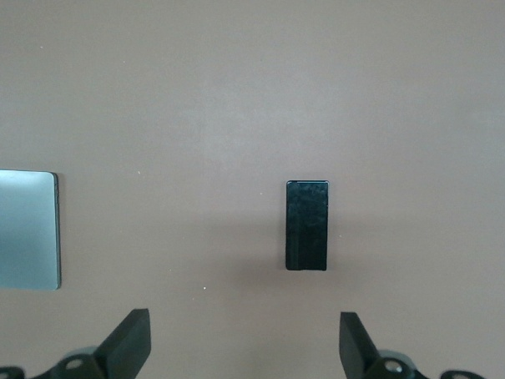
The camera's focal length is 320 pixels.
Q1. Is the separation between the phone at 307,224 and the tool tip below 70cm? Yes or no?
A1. yes

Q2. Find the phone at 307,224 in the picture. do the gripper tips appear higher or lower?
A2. lower

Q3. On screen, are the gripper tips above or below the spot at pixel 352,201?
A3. below

